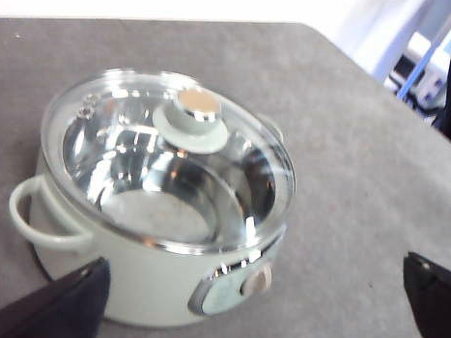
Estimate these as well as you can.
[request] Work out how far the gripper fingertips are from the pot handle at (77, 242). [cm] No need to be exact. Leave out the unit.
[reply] 24
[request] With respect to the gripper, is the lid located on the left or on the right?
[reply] left
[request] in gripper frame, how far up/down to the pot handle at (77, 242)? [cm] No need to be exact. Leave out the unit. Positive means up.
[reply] -9
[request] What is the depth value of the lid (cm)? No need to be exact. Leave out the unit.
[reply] 54
